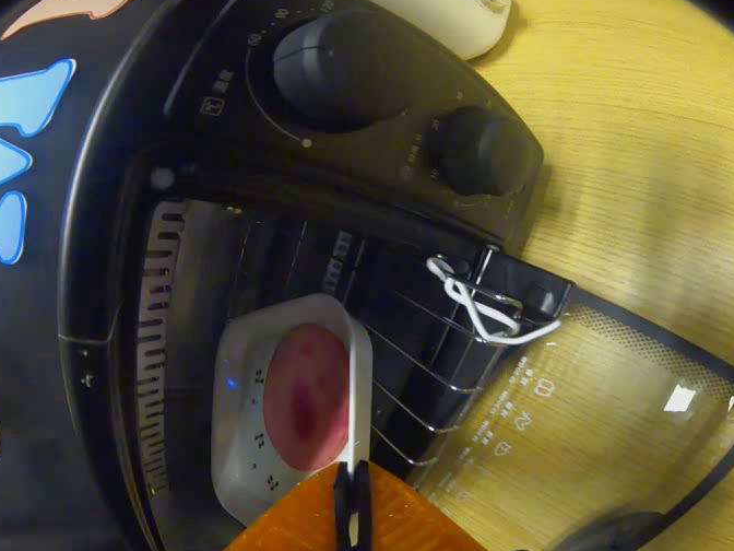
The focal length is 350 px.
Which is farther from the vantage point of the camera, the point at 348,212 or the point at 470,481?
the point at 470,481

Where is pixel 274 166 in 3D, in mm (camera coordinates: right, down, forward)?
(-23, -32, 83)

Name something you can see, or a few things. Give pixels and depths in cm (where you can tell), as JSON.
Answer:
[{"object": "black toaster oven", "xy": [133, 175], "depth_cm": 6.5}, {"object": "wire rack", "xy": [416, 360]}, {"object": "white looped cord", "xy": [481, 315]}, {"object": "white rounded-square tray", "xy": [243, 403]}]

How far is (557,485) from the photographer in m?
0.129

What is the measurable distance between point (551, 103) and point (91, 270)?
10.15 inches

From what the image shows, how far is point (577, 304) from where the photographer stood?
0.504 feet

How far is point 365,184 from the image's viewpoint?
101 mm

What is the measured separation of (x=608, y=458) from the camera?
116 millimetres

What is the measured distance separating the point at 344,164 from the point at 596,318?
140mm

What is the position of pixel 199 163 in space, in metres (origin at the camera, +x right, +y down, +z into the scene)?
(-0.039, -0.032, 0.072)

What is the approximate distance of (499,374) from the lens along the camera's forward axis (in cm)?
17.6

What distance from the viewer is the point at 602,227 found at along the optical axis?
153mm

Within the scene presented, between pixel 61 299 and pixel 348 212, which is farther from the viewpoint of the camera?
pixel 348 212

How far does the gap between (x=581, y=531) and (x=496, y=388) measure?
112mm

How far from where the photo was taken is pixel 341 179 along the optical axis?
96 millimetres

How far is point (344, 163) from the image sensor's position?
9.4 cm

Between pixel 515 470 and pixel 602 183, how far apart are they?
0.187 metres

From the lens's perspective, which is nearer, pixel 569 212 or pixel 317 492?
pixel 317 492
